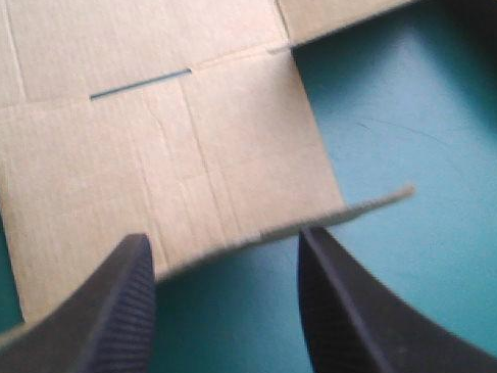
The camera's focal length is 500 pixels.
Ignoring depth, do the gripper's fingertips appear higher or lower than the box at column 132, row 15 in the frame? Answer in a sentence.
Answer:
In the frame, the gripper's fingertips appear lower than the box at column 132, row 15.
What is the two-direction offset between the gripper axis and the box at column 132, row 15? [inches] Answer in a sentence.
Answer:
To line the gripper up with the box at column 132, row 15 in its own frame, it should move 2.0in left and 1.3in up.
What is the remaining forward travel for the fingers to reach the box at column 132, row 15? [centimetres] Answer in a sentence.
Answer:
In the pointing direction, the distance still to close between the jaws and the box at column 132, row 15 is 20.1cm.
